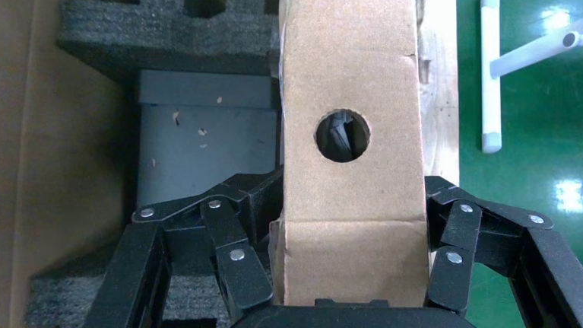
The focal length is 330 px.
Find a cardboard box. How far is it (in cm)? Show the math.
Position in the image: (350, 238)
Edges: (284, 134), (419, 134)
Size in pixels = 419 - 284 = 135 px
Physical size ~ 4.7 cm
Distance from the camera = focal length * physical size / size in pixels = 330 * 4.7 / 135 = 11.5 cm
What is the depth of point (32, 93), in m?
0.29
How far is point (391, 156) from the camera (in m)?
0.12
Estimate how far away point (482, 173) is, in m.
1.14
